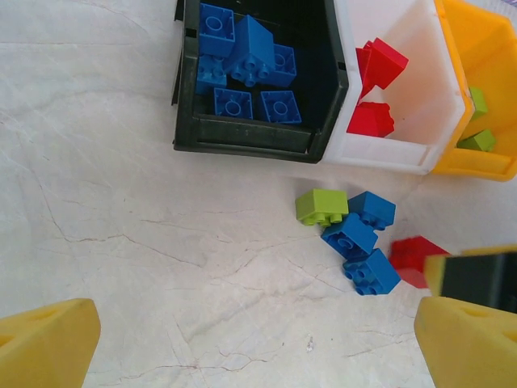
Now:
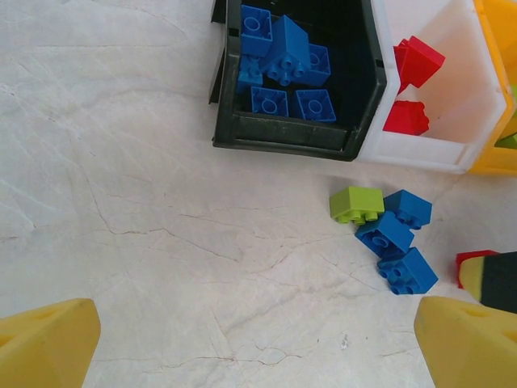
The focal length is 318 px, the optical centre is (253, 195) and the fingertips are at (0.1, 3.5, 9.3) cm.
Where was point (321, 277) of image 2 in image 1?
[286, 280]
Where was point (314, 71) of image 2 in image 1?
[280, 72]
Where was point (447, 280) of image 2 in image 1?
[410, 280]
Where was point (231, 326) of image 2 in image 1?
[194, 333]
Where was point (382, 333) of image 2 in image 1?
[347, 334]
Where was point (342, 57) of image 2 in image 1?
[307, 59]
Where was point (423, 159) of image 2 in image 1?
[387, 161]
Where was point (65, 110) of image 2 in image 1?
[16, 111]
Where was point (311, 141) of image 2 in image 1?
[275, 143]
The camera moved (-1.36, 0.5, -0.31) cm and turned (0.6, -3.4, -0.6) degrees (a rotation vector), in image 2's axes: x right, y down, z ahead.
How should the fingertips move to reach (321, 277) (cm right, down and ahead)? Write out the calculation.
Same point in image 1: (286, 280)
Lens distortion: small
Without the rotation = (286, 280) rotated by (-0.6, 3.4, 0.6) degrees = (304, 285)
Disparity in x = 304 - 321 = -17 px
Pixels from centre = 304 - 253 = 51 px
Depth = (focal length × move right - pixels from centre × move ahead) / disparity = (318 × (-1.36) - 51 × (-0.31)) / (-17) = (-432.48 - (-15.81)) / (-17) = -416.67 / (-17) = 24.5 cm
Right of the camera = (x - centre x) × depth / focal length = (321 - 253) × 24.5 / 318 = 5.2 cm
Down from the camera = (y - centre y) × depth / focal length = (277 - 195) × 24.5 / 318 = 6.3 cm
From the fingertips = (right, down, depth) - fingertips = (5.2, 6.3, 24.5) - (0.1, 3.5, 9.3) = (5.1, 2.8, 15.2) cm
Between the fingers? no
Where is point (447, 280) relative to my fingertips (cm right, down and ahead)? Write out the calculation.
Same point in image 1: (410, 280)
Lens distortion: small, but the point shifts too little to triangulate reliably
Depth ≈ 28.9 cm
Right of the camera ≈ 17.8 cm
Down from the camera ≈ 7.9 cm
From the fingertips = (right, down, depth) - fingertips = (17.8, 7.9, 28.9) - (0.1, 3.5, 9.3) = (17.7, 4.4, 19.6) cm
Between the fingers? no
